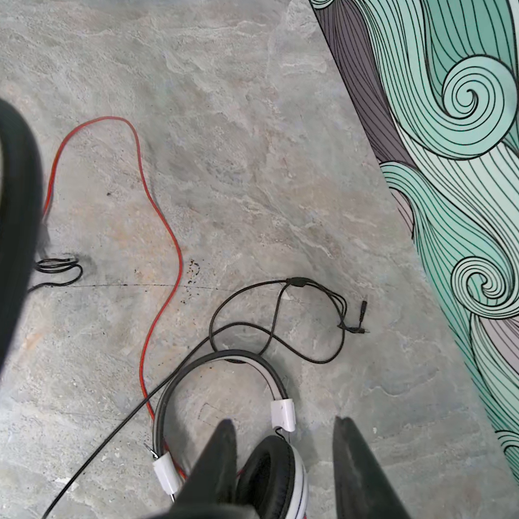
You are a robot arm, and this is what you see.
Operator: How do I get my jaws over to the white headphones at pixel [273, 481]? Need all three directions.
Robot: 0.4 inches left; 11.0 inches down; 5.8 inches forward.
